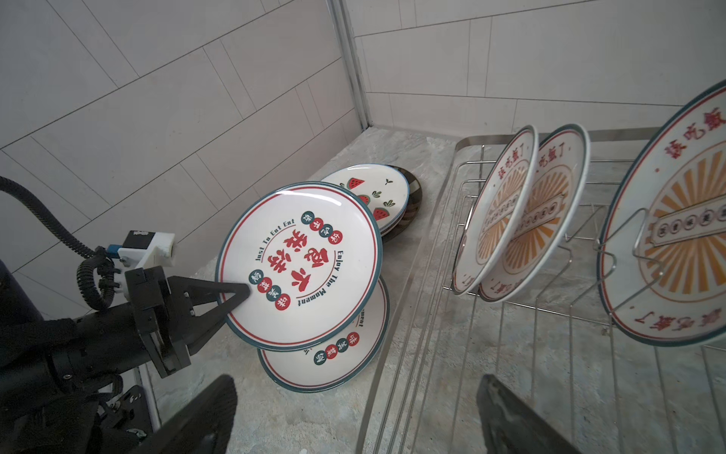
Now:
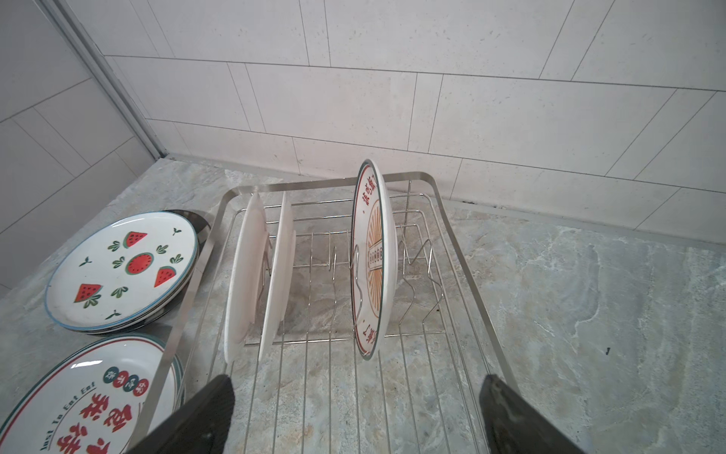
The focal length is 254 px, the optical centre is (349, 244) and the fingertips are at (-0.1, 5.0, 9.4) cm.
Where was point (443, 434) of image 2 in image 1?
out of view
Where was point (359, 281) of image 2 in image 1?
[617, 260]
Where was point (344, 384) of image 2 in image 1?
[581, 375]
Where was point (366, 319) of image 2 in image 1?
[641, 306]
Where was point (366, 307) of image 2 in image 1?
[636, 292]
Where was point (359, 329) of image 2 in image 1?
[621, 315]
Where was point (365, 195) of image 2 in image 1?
[677, 144]
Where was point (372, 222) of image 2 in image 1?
[679, 182]
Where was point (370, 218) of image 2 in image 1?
[675, 177]
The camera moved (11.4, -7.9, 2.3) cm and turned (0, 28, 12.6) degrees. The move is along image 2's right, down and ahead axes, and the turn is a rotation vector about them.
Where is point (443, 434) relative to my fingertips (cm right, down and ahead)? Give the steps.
In image 1: out of view, so can't triangulate
Estimated depth ≈ 28.2 cm
Right of the camera ≈ 10.5 cm
Down from the camera ≈ 19.7 cm
Offset = (right, down, depth) - fingertips = (10.5, 19.7, 28.2) - (-0.1, 5.0, 9.4) = (10.6, 14.7, 18.8) cm
Would the fingertips close on that exact spot? no
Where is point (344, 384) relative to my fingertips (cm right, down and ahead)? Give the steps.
In image 1: (581, 375)
Lens distortion: small
With the camera's turn undone = (581, 375) rotated by (0, -28, -12.6) degrees = (430, 313)
Disparity in x = 430 - 344 = 86 px
Pixels from centre = 430 - 349 = 81 px
Depth = (focal length × move right - pixels from centre × move ahead) / disparity = (254 × 11.4 - 81 × 2.3) / 86 = (2895.6 - 186.3) / 86 = 2709.3 / 86 = 31.5 cm
Right of the camera ≈ -0.6 cm
Down from the camera ≈ 16.2 cm
Offset = (right, down, depth) - fingertips = (-0.6, 16.2, 31.5) - (-0.1, 5.0, 9.4) = (-0.5, 11.2, 22.1) cm
Would the fingertips close on that exact spot? no
